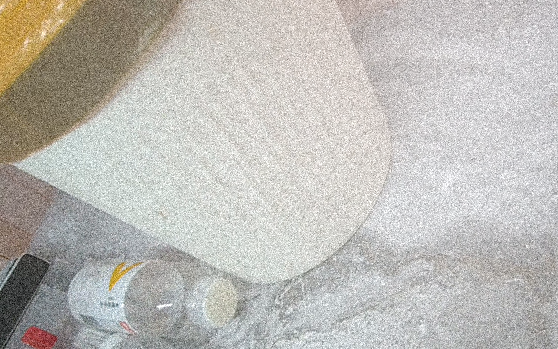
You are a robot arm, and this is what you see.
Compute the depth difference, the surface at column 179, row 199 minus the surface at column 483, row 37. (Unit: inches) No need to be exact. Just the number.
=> -4
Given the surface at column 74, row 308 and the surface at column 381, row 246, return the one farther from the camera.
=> surface at column 74, row 308
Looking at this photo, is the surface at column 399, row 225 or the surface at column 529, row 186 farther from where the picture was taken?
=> surface at column 399, row 225
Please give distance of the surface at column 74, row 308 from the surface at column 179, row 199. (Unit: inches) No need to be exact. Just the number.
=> 9
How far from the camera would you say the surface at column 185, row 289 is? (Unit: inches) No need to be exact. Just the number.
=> 13
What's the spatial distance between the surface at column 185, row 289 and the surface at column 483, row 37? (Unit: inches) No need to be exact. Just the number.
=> 14
